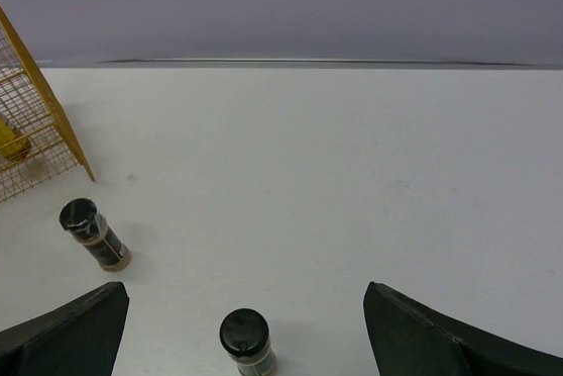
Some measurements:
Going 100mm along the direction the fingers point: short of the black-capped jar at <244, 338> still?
no
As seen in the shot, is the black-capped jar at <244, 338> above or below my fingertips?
below
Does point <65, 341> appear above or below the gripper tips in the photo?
below
